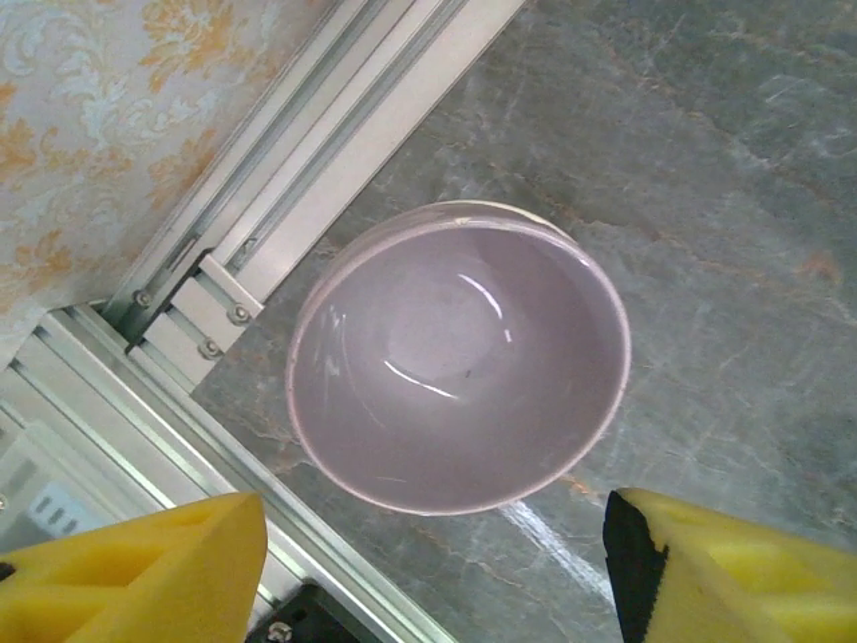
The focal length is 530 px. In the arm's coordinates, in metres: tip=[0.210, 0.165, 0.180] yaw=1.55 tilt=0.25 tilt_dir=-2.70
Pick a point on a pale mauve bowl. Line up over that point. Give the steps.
Pale mauve bowl: pixel (458, 356)
Where the gripper would land: (471, 315)
Offset right in the picture ≈ -0.005 m
Offset up in the picture ≈ -0.014 m
Picture right, in the arm's axes = (cos(yaw), sin(yaw)) = (cos(1.55), sin(1.55)) = (0.021, 1.000)
Picture up, in the arm's axes = (-sin(yaw), cos(yaw)) = (-1.000, 0.021)
Move = offset right × picture right + offset up × picture up = -0.005 × (0.021, 1.000) + (-0.014) × (-1.000, 0.021) = (0.014, -0.005) m
Target = tip + move = (0.210, 0.165) + (0.014, -0.005) = (0.224, 0.160) m
Length of the move = √(0.014² + (-0.005)²) = 0.015 m
Lined up already (within 0.02 m)? 0.015 < 0.02, so yes
